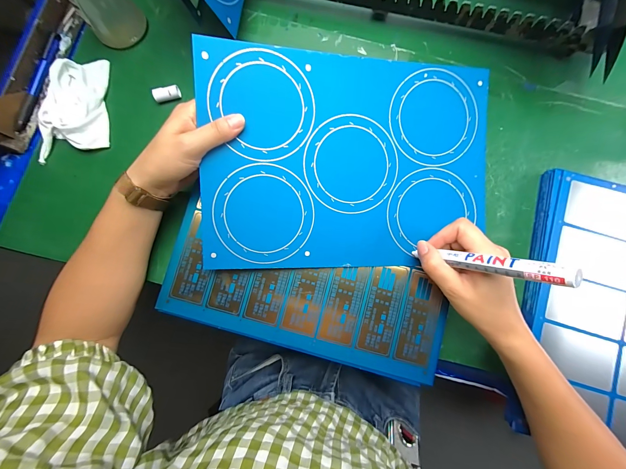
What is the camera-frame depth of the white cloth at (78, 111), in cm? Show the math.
Opposite edges: (108, 61), (40, 163)
Actual span across the line of sight ~ 15.2 cm
Apparent span = sqrt((108 - 40)**2 + (163 - 61)**2) = 123 px
Focal length ~ 270 px
Depth = focal length * actual span / apparent span = 270 * 15.2 / 123 = 33.4 cm
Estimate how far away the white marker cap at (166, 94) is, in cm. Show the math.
Opposite edges: (153, 97), (180, 90)
Actual span across the line of sight ~ 3.4 cm
Apparent span = sqrt((180 - 153)**2 + (97 - 90)**2) = 28 px
Depth = focal length * actual span / apparent span = 270 * 3.4 / 28 = 32.8 cm
